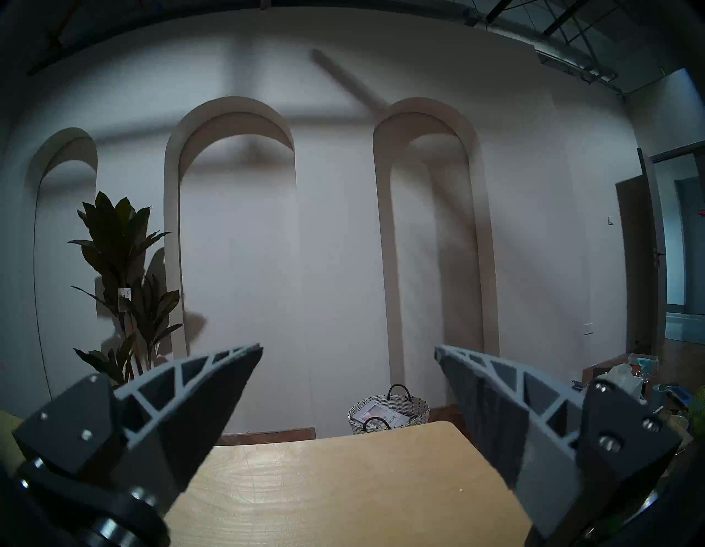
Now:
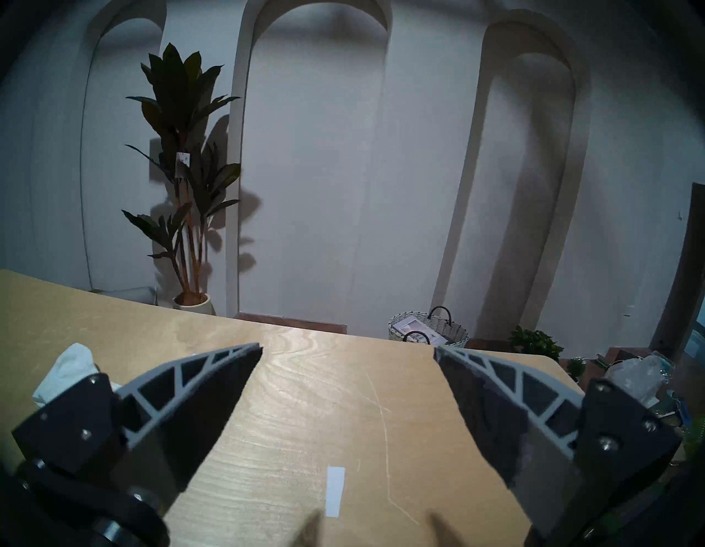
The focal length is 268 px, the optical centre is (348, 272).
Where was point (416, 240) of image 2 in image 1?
[358, 324]
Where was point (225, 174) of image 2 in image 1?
[165, 302]
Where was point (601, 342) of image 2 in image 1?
[572, 368]
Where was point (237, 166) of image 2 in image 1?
[176, 292]
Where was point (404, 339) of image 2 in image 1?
[364, 428]
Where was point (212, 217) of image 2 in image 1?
[159, 344]
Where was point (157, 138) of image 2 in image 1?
[99, 277]
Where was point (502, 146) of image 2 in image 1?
[414, 223]
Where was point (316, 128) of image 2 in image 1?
[248, 245]
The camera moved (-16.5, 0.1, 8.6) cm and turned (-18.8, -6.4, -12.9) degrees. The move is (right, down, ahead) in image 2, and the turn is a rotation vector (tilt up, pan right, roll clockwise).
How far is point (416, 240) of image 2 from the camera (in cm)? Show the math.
Match in image 1: (358, 324)
Lens distortion: small
With the camera's turn undone = (358, 324) rotated by (18.8, 6.4, 12.9) degrees = (386, 240)
Shift in x = 386 − 416 = -30 px
Pixels from centre = 386 − 348 = 38 px
Depth = (focal length × move right − pixels from centre × move ahead) / shift = (268 × (-16.5) − 38 × 8.6) / (-30) = (-4422 − 326.8) / (-30) = -4748.8 / (-30) = 158.3 cm
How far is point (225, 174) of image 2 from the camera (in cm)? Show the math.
Match in image 1: (165, 302)
Lens distortion: too large to triangulate
Estimated depth ≈ 139.7 cm
